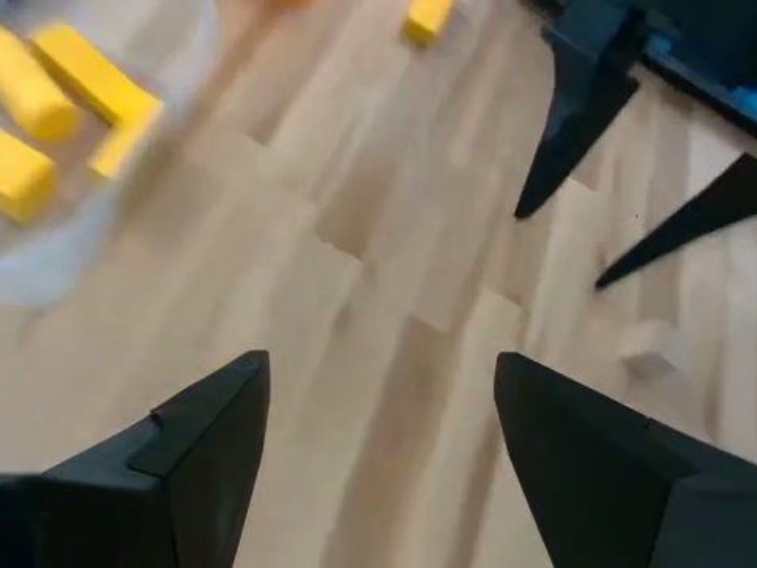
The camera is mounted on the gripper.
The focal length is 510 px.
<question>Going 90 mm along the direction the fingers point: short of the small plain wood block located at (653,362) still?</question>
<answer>Yes</answer>
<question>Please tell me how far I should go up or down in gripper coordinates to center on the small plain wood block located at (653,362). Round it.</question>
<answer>12 cm down</answer>
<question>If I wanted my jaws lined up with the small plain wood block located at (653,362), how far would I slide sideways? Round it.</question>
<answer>21 cm to the right</answer>
